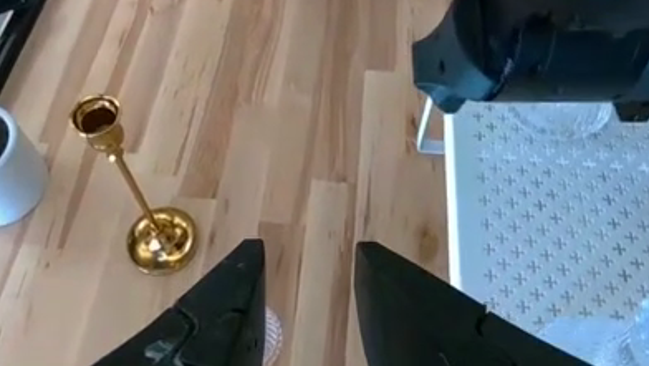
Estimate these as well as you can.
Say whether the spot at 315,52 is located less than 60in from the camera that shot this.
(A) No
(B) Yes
B
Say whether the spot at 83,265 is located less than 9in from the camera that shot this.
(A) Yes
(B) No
B
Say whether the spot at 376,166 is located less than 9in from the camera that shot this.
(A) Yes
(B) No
B
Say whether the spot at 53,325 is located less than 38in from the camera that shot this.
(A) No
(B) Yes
B
